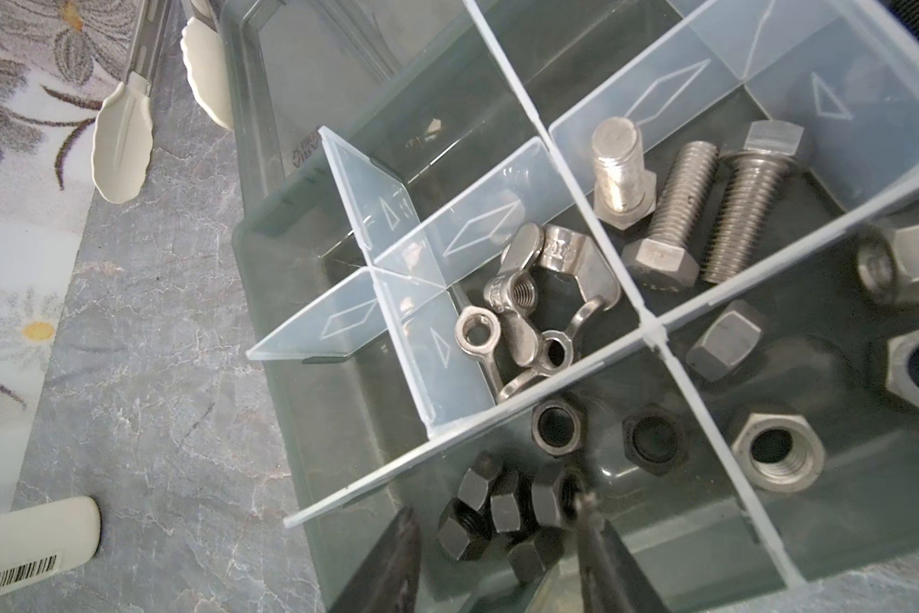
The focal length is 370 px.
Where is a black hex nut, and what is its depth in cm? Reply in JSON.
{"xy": [535, 554], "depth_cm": 13.8}
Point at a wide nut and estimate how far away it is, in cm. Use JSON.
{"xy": [776, 446], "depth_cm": 12.3}
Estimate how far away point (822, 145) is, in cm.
11.8
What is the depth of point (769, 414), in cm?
11.8
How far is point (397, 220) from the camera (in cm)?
17.0
